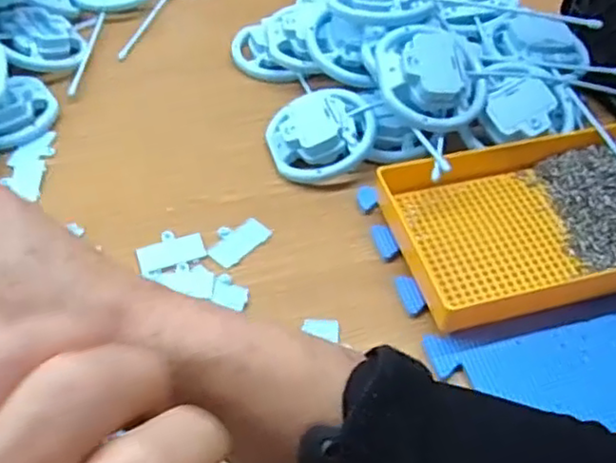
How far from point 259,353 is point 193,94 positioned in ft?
1.763

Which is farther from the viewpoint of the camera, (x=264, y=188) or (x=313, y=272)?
(x=264, y=188)

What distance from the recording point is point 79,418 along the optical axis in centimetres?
13.1

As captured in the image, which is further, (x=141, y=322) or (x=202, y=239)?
(x=202, y=239)

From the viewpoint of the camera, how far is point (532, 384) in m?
0.449

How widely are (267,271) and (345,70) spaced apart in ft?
0.744

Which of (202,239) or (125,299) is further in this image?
(202,239)

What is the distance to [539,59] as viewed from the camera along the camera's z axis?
634 mm

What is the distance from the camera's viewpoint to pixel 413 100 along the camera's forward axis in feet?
1.839

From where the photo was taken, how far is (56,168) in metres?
0.604

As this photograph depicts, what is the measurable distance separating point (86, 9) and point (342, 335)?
21.29 inches

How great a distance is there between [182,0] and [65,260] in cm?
68.8

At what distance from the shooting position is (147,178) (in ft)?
1.977

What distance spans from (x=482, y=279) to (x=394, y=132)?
17.2 centimetres

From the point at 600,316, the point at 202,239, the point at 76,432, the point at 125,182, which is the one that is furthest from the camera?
the point at 125,182

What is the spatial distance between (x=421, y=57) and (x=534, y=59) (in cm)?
14.4

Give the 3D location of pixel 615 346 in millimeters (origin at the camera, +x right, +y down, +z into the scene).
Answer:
(221, 83, 466)

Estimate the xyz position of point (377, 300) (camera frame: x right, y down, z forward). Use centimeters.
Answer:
(5.4, 5.4, 50.2)

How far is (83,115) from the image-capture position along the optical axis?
2.159 feet

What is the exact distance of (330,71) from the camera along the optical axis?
634 mm

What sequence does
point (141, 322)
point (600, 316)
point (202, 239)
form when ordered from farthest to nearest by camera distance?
point (202, 239)
point (600, 316)
point (141, 322)

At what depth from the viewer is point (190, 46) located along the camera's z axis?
75.4 cm

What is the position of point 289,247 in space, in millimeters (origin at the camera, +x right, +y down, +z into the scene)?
(-15, 13, 540)
